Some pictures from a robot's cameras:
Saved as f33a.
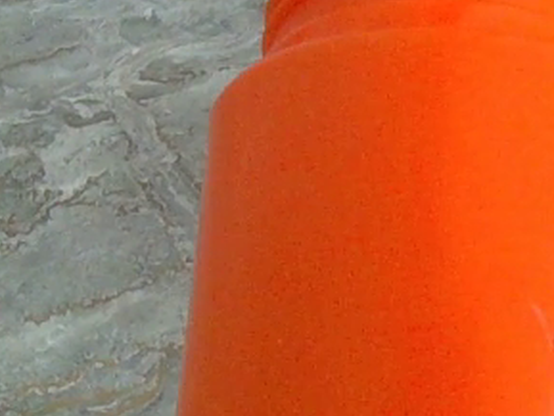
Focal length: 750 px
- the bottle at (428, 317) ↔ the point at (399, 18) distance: 2.9 centimetres
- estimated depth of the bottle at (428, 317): 5.8 centimetres
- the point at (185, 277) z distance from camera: 37.3 centimetres
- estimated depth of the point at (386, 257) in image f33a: 6.0 centimetres
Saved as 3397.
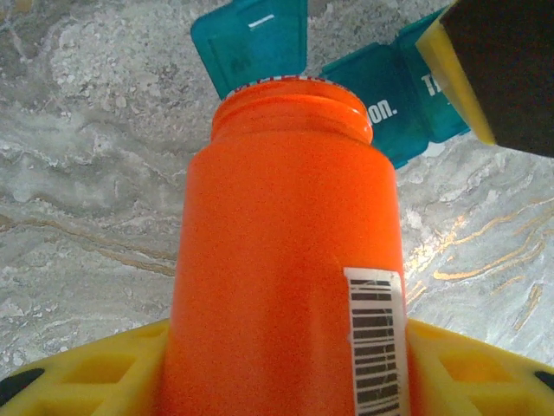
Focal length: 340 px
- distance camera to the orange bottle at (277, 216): 6.1 centimetres
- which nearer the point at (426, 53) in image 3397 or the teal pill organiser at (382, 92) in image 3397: The point at (426, 53) in image 3397
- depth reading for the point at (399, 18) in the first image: 7.0 centimetres
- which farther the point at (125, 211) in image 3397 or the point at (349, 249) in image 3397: The point at (125, 211) in image 3397
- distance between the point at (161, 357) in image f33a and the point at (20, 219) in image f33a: 9.2 centimetres
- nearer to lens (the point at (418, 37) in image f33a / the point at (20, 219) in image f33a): The point at (418, 37) in image f33a
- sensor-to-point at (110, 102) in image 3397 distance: 12.5 centimetres
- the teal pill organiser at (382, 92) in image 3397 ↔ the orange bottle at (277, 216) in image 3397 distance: 7.2 centimetres
